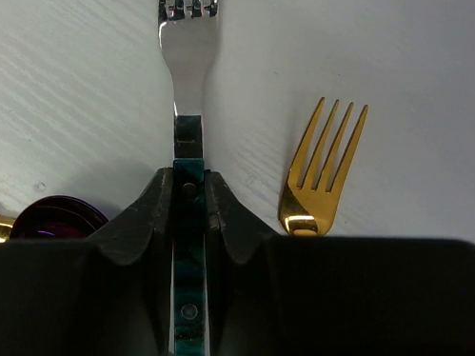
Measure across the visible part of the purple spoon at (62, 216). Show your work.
Physical size ≈ 3.2 cm
Endpoints: (17, 217), (104, 216)
Size in pixels = sqrt((104 - 17)^2 + (217 - 216)^2) = 87 px
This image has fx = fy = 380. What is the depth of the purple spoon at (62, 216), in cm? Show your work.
Distance from the camera = focal length * physical size / size in pixels = 380 * 3.2 / 87 = 14.0 cm
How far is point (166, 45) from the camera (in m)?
0.149
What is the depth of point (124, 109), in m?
0.151
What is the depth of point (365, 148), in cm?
15.4
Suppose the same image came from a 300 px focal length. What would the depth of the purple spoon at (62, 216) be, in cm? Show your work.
Distance from the camera = focal length * physical size / size in pixels = 300 * 3.2 / 87 = 11.0 cm
